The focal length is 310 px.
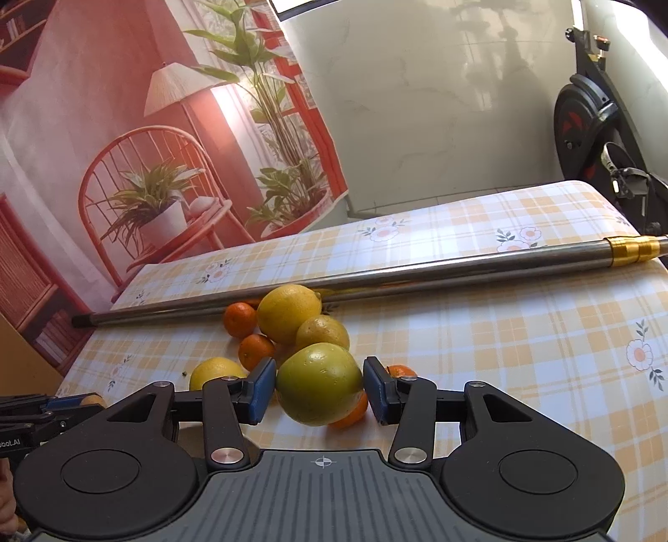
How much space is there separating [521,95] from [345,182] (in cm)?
88.0

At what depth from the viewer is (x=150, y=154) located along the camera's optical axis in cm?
69.1

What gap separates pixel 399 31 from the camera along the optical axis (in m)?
0.857

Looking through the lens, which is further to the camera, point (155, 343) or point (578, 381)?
point (155, 343)

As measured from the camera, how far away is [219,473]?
51mm

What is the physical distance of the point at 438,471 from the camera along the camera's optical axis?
5.3 cm

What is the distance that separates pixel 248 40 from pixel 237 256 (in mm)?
816

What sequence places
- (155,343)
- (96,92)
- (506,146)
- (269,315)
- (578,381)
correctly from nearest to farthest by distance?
(578,381), (269,315), (155,343), (96,92), (506,146)

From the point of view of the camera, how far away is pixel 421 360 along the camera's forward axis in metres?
0.244

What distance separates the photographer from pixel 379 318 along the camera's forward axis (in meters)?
0.295

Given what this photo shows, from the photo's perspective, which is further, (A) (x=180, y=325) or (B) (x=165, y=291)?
(B) (x=165, y=291)

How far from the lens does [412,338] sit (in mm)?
263

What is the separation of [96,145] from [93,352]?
1.700 ft

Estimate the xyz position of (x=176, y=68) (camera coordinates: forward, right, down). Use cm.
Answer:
(64.5, -41.0, -63.5)

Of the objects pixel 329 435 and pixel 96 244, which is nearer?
pixel 329 435

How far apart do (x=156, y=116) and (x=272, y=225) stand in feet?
1.763

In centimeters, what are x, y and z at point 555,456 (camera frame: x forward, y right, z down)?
(4.6, 5.1, 3.6)

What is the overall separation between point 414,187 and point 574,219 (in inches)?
43.77

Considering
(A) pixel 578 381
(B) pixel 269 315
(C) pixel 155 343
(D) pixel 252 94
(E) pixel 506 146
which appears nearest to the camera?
(A) pixel 578 381

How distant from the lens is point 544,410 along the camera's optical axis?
0.548ft

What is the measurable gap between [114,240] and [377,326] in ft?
2.417

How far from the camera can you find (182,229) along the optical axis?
2.677ft

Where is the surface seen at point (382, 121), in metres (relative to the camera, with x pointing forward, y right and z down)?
(1.141, 0.256, -0.708)
